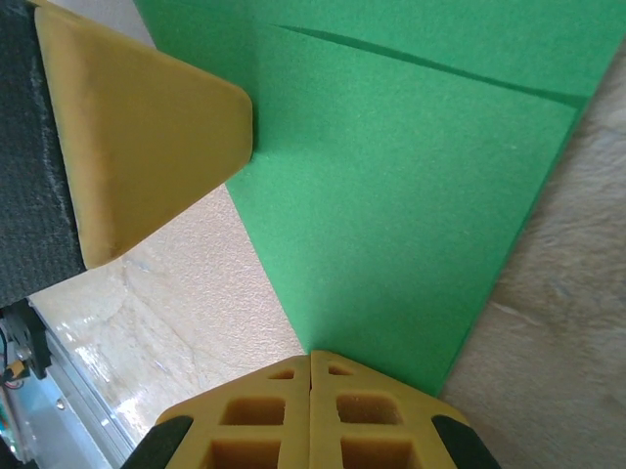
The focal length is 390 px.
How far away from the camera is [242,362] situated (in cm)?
11.7

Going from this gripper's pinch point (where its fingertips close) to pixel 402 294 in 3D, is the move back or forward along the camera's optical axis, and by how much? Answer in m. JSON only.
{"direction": "back", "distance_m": 0.023}

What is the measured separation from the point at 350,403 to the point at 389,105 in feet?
0.177

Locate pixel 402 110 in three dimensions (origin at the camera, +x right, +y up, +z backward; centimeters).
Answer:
(1.4, 1.9, -6.0)

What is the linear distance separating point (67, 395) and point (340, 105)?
34.6 cm

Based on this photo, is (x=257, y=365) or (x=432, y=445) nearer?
(x=432, y=445)

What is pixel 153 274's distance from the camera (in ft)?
0.454

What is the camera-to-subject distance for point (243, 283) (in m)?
0.104

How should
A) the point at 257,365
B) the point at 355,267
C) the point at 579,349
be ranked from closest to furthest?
the point at 579,349 → the point at 355,267 → the point at 257,365

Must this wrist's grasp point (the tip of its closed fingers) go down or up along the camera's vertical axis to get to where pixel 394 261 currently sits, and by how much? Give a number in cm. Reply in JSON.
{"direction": "up", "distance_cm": 2.9}

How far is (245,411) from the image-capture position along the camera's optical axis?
0.073 metres

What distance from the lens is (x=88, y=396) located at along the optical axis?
0.267m

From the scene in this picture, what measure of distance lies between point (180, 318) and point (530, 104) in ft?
0.402

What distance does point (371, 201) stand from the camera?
0.227 feet

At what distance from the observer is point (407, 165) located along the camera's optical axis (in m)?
0.063

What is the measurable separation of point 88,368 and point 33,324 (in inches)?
3.29

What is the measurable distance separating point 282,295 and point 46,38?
67 mm

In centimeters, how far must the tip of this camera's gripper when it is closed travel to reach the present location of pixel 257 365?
2.5

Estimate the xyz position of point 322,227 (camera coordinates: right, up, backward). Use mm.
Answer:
(2, 1, -78)

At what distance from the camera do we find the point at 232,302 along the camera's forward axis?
110 millimetres

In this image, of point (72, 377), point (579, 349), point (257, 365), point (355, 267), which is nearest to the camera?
point (579, 349)

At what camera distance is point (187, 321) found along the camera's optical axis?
13.2cm

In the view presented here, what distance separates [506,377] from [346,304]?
3.2 centimetres

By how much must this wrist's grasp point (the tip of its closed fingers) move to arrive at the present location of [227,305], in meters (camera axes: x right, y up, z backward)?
(-0.025, 0.013, -0.019)

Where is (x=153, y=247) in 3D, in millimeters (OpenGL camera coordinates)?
(-54, -5, -132)

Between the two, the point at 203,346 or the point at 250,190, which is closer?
the point at 250,190
